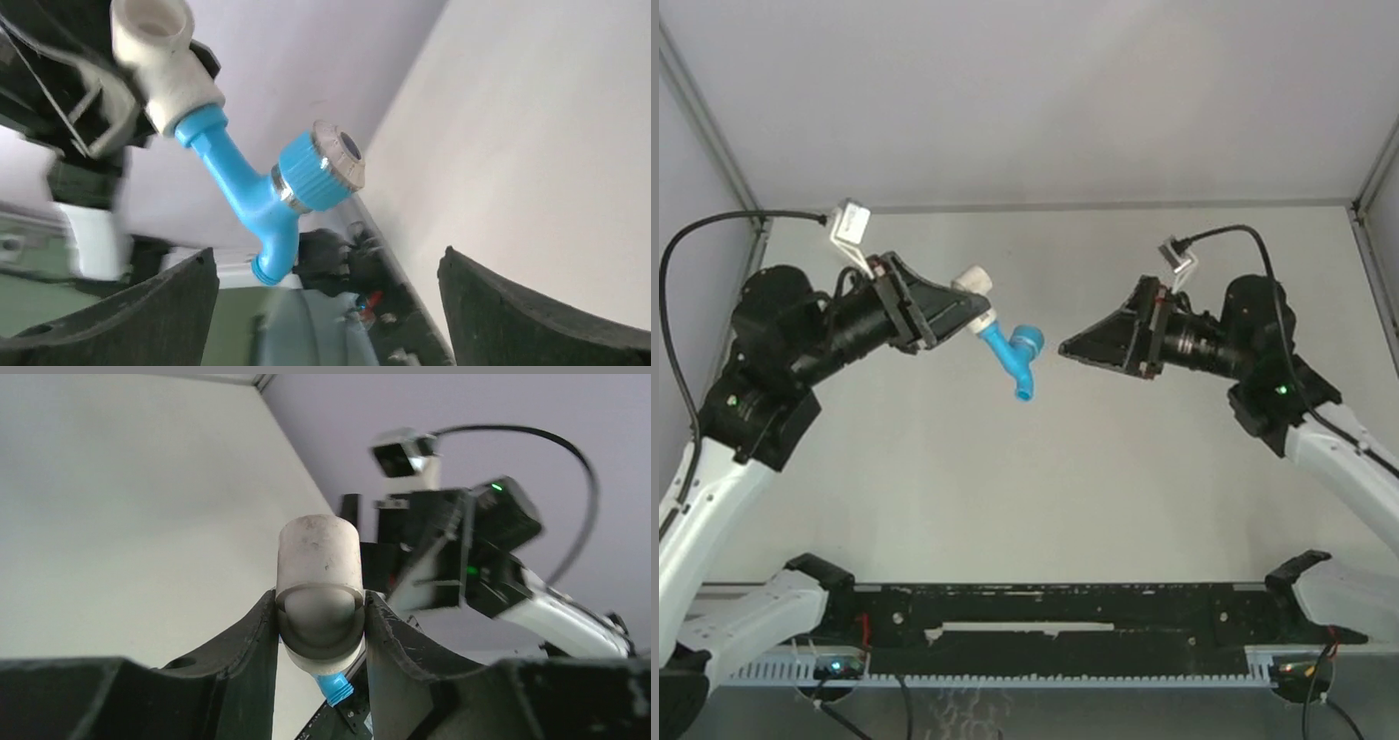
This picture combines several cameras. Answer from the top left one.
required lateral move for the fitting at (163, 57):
Left.
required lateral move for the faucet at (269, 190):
Left.
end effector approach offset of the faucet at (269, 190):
35 mm.
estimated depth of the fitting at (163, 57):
184 mm.
